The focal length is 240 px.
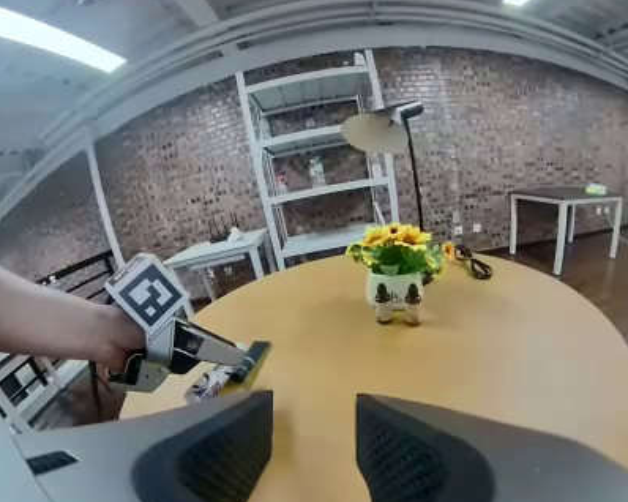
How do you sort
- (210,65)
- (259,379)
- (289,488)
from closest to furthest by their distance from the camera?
(289,488) < (259,379) < (210,65)

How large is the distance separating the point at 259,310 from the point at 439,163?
2.456 meters

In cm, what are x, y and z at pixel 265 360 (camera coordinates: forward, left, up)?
(40.4, 9.0, -20.0)

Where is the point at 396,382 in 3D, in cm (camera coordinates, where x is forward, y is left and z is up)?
(29.6, -11.8, -18.6)

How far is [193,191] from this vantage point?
2.477 meters

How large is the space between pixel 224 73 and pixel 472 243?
3280 millimetres

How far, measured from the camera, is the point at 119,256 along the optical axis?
2.543 m

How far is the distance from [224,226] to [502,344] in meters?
2.626

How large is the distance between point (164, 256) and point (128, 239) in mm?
590

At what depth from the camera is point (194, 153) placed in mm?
2377

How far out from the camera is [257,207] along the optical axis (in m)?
2.502

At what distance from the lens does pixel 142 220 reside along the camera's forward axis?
2.571 m

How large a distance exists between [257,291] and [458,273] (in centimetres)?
60.9

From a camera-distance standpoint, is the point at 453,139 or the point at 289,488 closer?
the point at 289,488

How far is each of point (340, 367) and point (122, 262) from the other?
3.330 metres

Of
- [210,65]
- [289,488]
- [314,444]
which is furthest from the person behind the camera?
[210,65]

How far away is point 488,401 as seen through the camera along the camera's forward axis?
0.222m

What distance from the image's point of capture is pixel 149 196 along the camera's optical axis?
2.500 m

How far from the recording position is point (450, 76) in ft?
6.696

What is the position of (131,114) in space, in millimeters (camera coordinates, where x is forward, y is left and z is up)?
(2246, 2143, 1662)

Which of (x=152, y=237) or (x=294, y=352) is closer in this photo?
(x=294, y=352)

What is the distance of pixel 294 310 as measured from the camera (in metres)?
0.582

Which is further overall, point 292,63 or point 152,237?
point 152,237
